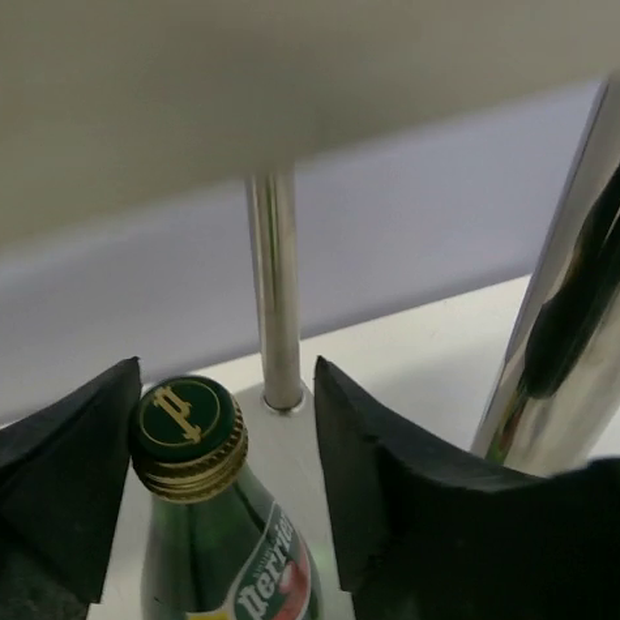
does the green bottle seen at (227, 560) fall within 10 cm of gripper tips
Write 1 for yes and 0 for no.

1

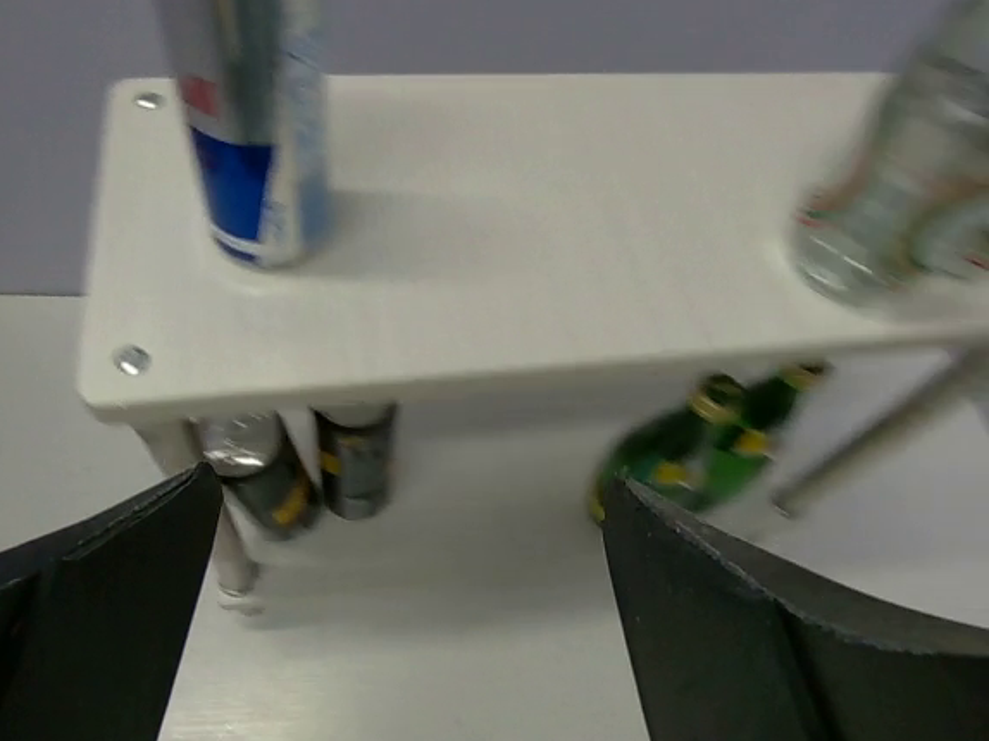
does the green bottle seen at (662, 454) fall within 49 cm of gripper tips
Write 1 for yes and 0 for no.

1

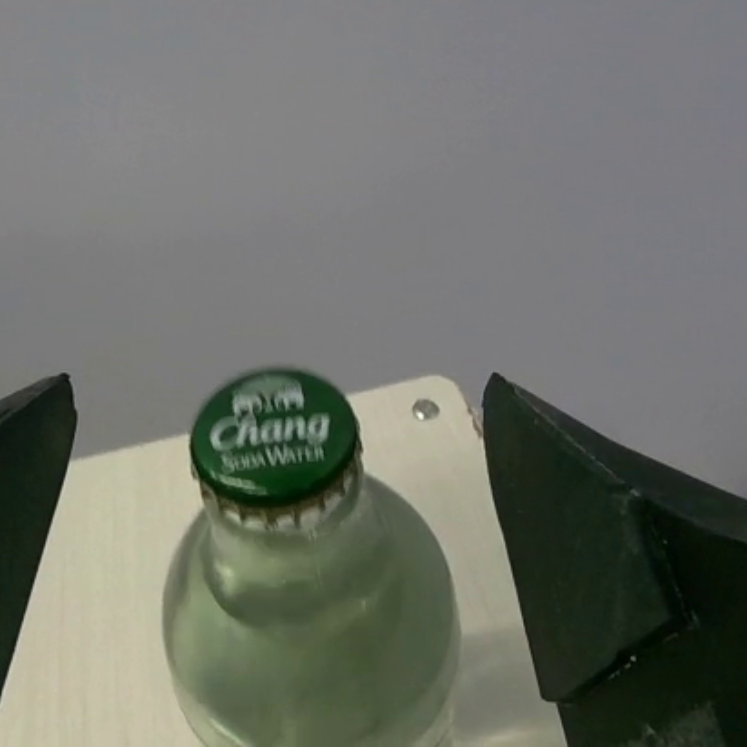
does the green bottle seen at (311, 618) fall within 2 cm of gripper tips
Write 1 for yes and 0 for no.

0

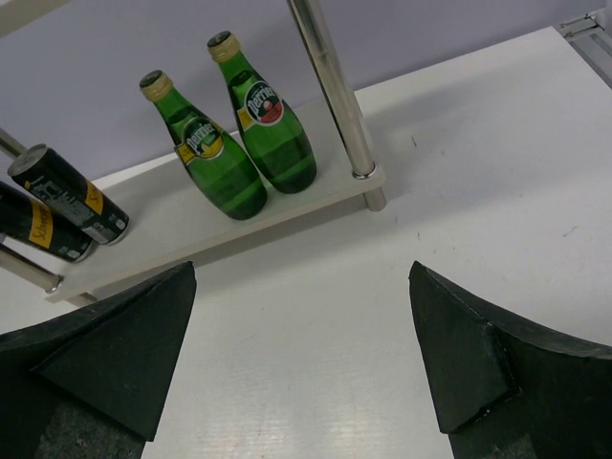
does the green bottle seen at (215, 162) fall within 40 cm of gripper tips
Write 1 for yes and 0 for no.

1

